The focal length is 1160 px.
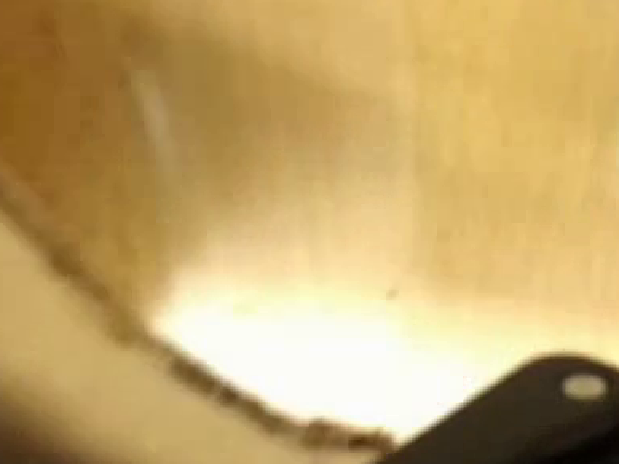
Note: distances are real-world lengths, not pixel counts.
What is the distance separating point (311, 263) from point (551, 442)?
0.336ft

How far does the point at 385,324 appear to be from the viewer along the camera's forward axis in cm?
21.9

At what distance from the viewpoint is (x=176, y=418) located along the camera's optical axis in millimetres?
157

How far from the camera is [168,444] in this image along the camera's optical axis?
15.7 centimetres

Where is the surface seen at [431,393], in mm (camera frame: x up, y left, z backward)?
(-31, -24, -228)

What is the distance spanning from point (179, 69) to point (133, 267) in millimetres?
35

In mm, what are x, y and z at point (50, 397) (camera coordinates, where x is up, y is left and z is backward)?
(-20, 30, -151)

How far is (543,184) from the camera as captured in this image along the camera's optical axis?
0.698 feet

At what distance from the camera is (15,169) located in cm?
19.6

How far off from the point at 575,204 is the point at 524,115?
2.2 cm

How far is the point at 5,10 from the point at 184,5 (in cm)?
2.5

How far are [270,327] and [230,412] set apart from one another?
0.06 m

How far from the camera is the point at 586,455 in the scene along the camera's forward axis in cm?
11.5

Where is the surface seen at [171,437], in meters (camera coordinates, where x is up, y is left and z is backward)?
(-0.026, 0.017, -0.157)

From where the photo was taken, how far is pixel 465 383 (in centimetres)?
22.8

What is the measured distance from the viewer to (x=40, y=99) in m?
0.19

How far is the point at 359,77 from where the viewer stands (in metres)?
0.20
